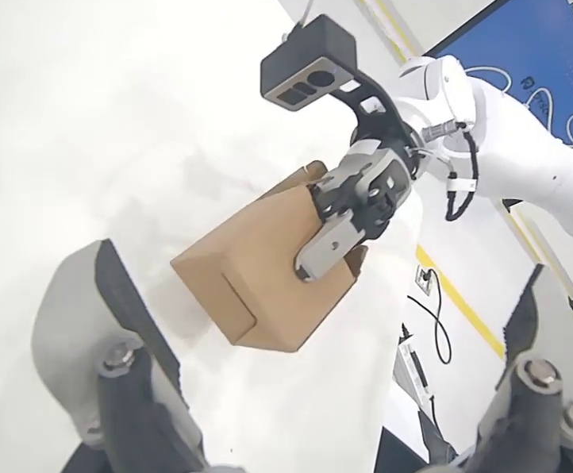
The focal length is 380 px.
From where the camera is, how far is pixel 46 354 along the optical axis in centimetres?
8.8

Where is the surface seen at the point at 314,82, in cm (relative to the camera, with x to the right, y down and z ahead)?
(1.9, -10.2, 25.6)

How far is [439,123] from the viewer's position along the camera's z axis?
12.80 inches

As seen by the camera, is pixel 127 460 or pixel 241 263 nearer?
pixel 127 460

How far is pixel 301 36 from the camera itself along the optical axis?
9.69 inches

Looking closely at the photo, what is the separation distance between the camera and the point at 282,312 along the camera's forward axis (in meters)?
0.24

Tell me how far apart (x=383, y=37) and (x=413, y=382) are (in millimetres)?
2458

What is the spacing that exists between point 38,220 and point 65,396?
244mm

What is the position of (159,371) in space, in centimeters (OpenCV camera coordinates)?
(-2.7, 2.9, 8.5)

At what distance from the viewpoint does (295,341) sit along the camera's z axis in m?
0.24

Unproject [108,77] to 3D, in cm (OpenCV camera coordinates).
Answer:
(-16.2, -14.5, 36.8)

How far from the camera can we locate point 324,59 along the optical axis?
0.763 feet

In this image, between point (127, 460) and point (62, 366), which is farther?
point (62, 366)

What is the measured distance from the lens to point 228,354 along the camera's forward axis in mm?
346

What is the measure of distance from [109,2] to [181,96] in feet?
0.36

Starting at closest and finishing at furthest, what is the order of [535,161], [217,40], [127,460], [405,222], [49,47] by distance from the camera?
[127,460]
[49,47]
[535,161]
[217,40]
[405,222]

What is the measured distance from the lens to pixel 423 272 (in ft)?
6.06

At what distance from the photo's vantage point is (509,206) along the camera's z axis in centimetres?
305.9

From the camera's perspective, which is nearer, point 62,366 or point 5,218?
point 62,366

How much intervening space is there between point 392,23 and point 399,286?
110.35 inches

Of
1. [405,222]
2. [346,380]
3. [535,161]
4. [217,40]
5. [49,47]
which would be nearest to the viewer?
[49,47]

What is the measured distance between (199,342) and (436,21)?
9.931 ft

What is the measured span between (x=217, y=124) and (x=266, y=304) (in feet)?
0.89
